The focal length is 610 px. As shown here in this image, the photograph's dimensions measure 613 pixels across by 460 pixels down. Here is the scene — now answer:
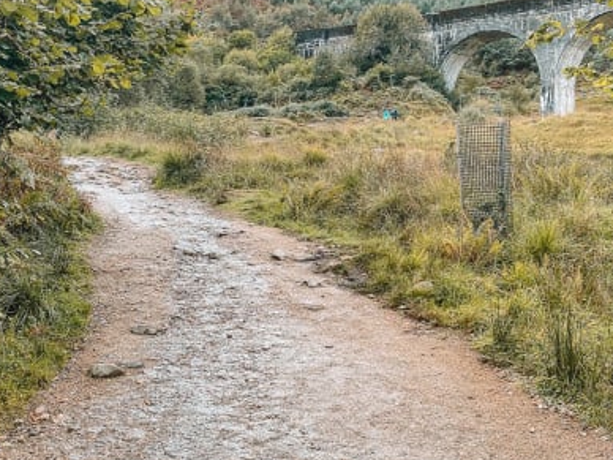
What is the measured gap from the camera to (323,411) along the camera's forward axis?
4232mm

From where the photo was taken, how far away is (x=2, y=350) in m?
4.78

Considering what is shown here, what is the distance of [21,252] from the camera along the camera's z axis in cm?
631

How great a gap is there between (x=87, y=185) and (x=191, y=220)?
4.19 m

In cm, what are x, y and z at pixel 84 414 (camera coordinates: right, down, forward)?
(-145, 122, 428)

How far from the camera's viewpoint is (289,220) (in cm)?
995

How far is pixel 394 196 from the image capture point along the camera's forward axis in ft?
29.4

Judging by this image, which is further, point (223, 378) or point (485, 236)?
point (485, 236)

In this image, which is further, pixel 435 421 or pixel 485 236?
pixel 485 236

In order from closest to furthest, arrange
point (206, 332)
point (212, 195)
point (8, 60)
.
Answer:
point (8, 60), point (206, 332), point (212, 195)

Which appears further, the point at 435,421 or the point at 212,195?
the point at 212,195

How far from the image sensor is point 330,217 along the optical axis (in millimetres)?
9747

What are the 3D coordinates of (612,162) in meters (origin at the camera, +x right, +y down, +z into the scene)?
(5.52, -1.23, 10.43)

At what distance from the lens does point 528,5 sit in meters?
27.2

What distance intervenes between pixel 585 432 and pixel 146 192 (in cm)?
1055

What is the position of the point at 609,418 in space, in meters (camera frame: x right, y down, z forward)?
(1.99, 1.24, 3.86)

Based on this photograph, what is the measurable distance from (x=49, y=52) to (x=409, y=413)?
3642 mm

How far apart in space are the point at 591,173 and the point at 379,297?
4847mm

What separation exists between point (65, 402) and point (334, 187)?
6.52 meters

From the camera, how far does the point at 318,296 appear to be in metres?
6.77

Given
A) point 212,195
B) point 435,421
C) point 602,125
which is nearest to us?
point 435,421

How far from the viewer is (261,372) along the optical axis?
4903 mm

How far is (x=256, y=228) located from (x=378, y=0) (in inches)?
1548
